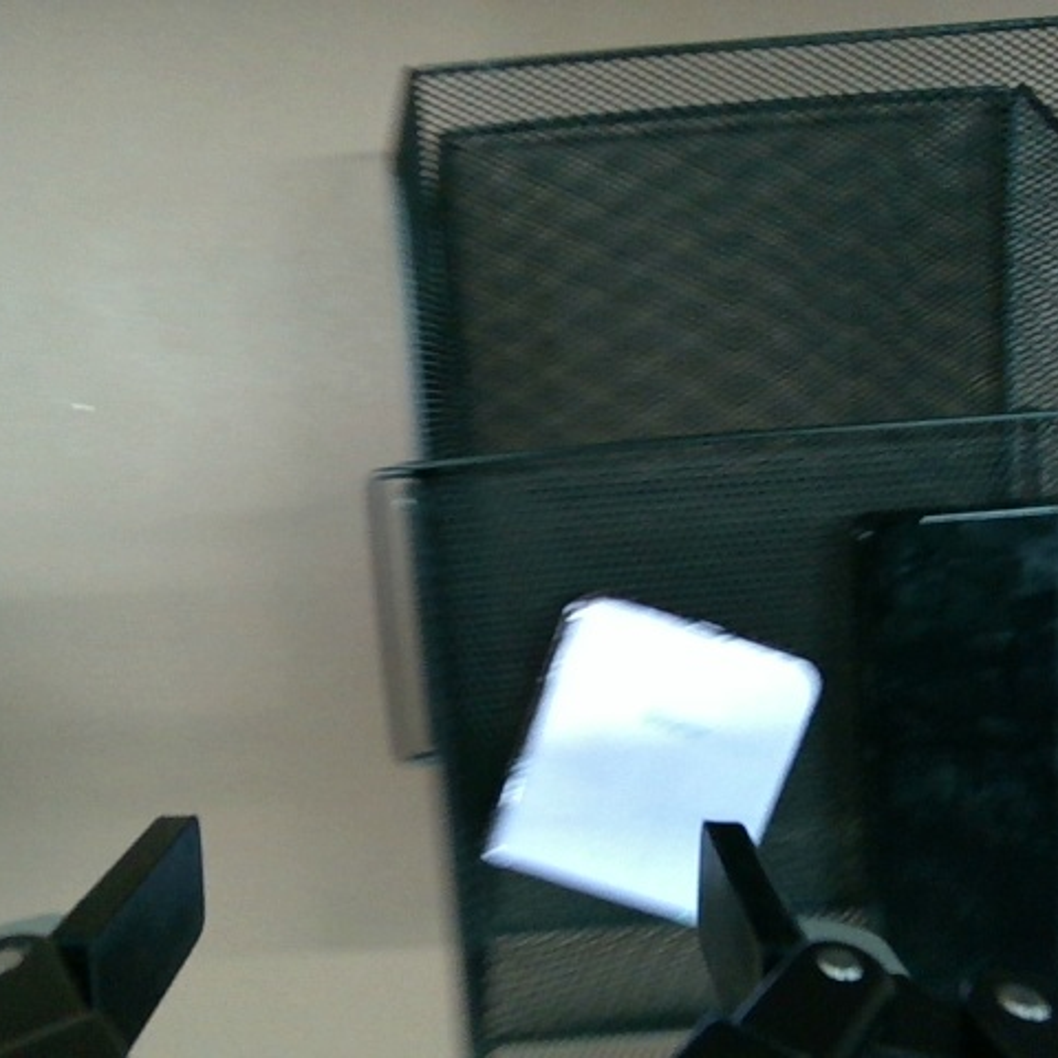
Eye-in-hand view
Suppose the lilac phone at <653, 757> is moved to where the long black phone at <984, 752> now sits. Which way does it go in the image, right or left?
right
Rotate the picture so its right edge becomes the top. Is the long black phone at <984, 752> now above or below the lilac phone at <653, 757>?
above
